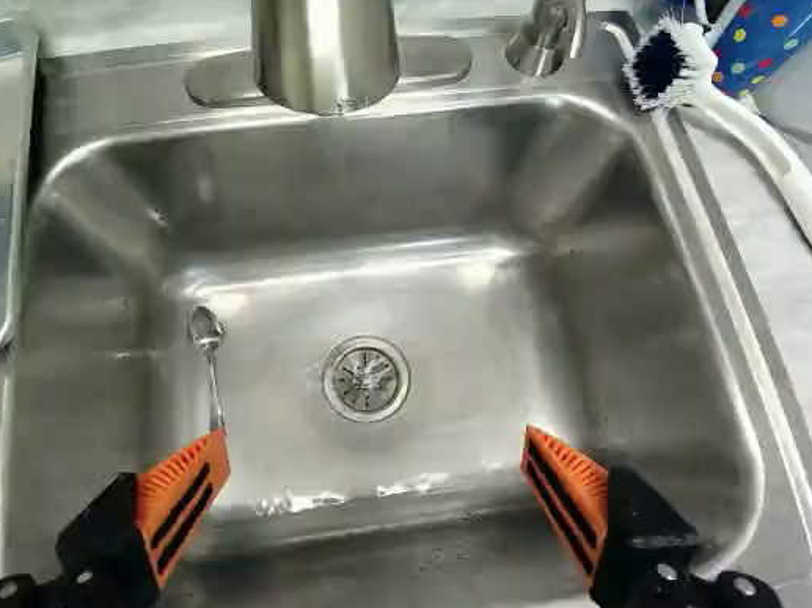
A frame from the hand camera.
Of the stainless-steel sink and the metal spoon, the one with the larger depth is the metal spoon.
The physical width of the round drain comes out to eleven centimetres.
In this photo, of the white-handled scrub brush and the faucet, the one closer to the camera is the faucet.
